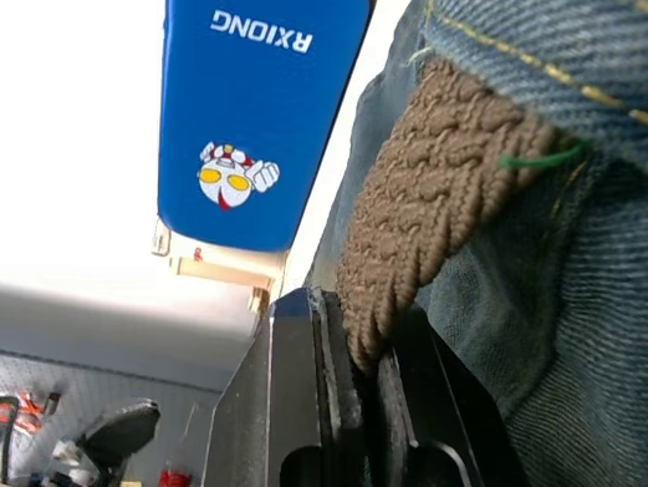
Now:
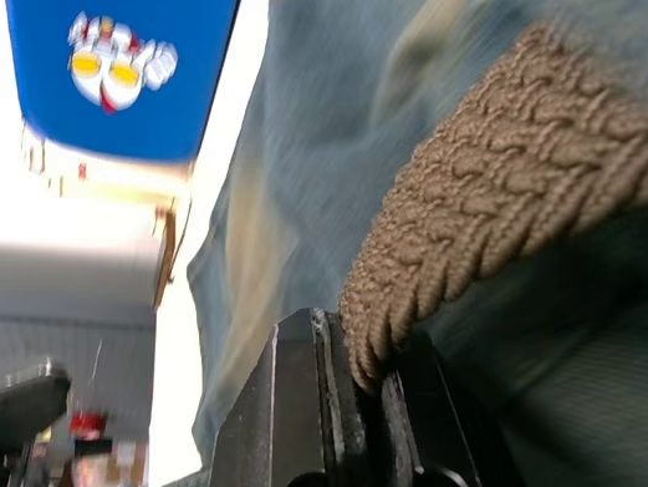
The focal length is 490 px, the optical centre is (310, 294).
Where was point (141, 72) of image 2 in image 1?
[251, 179]
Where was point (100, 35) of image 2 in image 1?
[222, 155]
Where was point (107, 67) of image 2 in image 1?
[226, 176]
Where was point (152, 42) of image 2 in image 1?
[260, 162]
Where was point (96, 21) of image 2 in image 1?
[220, 147]
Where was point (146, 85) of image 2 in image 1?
[255, 188]
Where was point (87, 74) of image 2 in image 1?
[211, 180]
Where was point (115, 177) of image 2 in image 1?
[223, 261]
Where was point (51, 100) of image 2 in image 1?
[180, 200]
